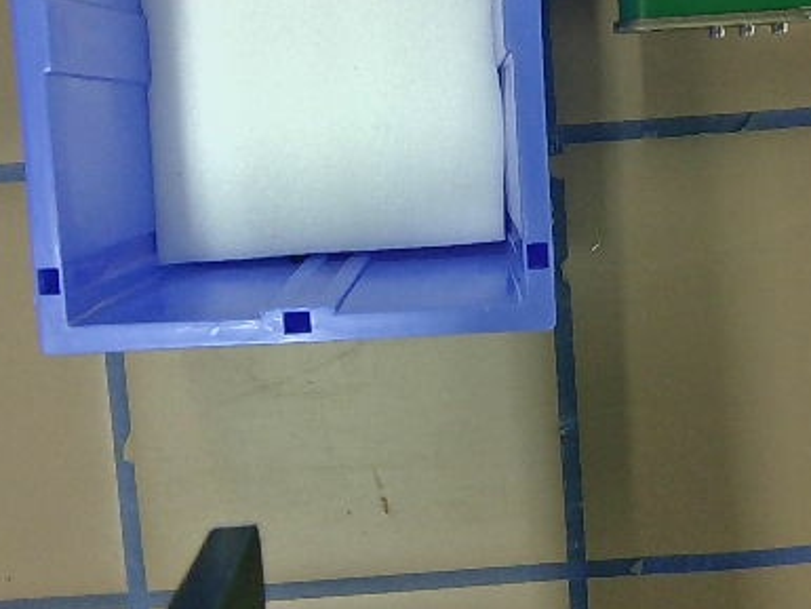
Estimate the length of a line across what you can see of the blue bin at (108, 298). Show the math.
Actual span ≈ 20.2 cm
Edge pixels: (15, 22), (540, 1)
Apparent span = √((540 - 15)² + (22 - 1)²) = 525 px
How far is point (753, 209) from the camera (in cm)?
52.0
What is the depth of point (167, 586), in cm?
54.1
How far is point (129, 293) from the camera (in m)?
0.44
